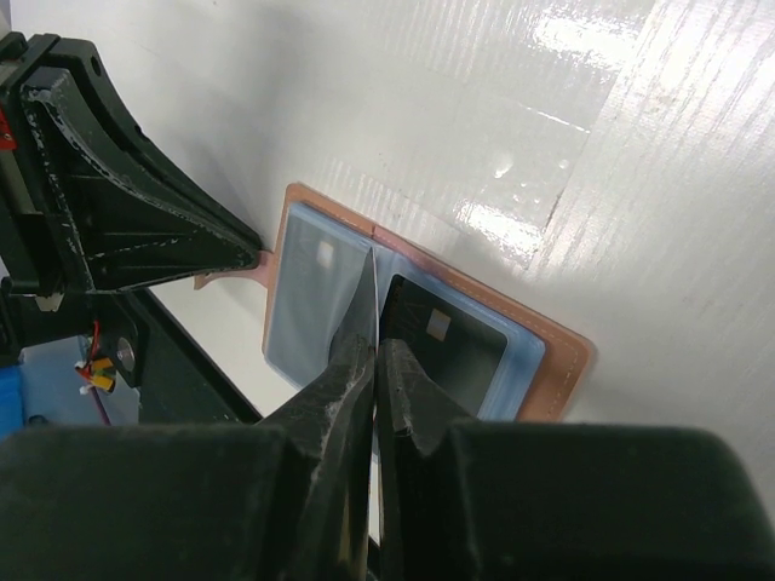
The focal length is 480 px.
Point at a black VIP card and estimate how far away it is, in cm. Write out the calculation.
Pixel: (458, 350)
Opposite edges: (383, 314), (493, 376)
Size in the image = √((493 - 383)² + (376 - 314)²) = 126 px
True size ≈ 5.2 cm
Depth = focal length × true size / size in the image = 480 × 5.2 / 126 = 19.8 cm
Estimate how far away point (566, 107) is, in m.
0.148
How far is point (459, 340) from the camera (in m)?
0.181
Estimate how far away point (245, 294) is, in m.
0.282
